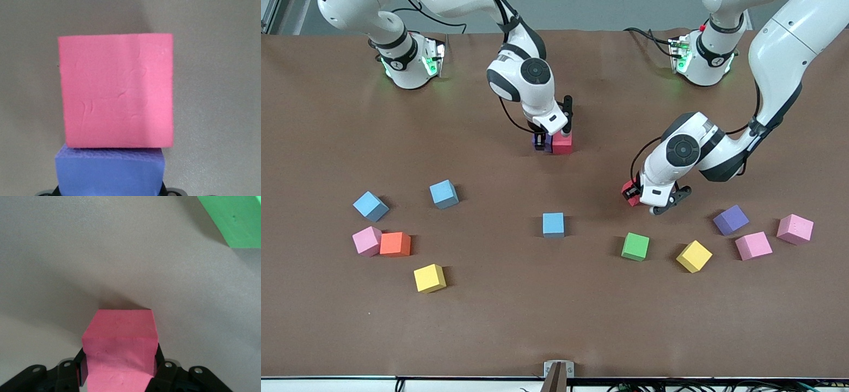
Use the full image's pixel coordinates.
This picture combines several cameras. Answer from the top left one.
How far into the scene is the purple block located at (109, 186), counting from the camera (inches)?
Around 4.5 in.
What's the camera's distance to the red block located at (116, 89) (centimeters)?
Around 10.7 cm.
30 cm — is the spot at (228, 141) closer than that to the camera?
Yep.
